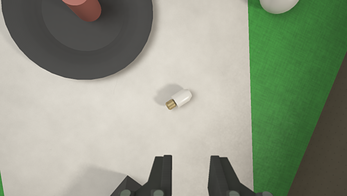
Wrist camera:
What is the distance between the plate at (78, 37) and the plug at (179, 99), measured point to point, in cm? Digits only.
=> 16.5
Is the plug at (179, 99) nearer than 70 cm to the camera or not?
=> Yep
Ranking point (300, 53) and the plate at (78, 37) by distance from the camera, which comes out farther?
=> point (300, 53)
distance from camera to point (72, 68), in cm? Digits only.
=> 26.5
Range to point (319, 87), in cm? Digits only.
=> 34.4
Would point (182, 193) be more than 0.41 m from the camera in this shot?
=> Nope
